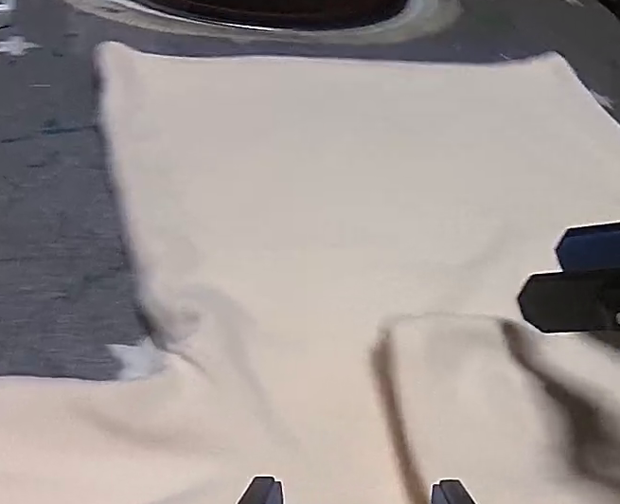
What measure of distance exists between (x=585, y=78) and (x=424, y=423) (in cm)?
35.1

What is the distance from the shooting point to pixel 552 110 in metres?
0.379

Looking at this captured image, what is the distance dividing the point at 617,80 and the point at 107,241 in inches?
15.20

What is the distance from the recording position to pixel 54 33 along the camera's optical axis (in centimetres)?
38.0

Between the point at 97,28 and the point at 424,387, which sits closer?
the point at 424,387

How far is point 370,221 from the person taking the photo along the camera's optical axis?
0.276 meters

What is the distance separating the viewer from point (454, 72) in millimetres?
392

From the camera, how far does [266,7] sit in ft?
1.491

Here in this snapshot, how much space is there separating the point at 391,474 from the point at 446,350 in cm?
4.4

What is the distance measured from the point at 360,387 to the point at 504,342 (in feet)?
0.161

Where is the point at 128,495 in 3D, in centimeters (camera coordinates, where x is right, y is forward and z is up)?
(-4.8, 17.2, -6.2)

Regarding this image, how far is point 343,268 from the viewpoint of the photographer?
9.93 inches

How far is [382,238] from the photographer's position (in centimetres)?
27.0

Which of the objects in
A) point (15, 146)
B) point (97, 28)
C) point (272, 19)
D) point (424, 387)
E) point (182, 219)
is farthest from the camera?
point (272, 19)

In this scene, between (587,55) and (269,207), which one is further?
(587,55)

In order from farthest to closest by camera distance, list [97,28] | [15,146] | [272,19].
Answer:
1. [272,19]
2. [97,28]
3. [15,146]

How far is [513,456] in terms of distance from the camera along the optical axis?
7.54 inches

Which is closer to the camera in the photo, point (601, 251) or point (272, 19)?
point (601, 251)

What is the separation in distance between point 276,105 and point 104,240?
0.384ft

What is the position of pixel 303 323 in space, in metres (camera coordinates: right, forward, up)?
(-0.002, 0.229, -0.023)

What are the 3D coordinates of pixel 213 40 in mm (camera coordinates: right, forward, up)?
(-57, 397, 124)

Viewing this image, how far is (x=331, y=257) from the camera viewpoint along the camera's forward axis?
0.841ft

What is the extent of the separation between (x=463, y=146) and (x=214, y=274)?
155 mm
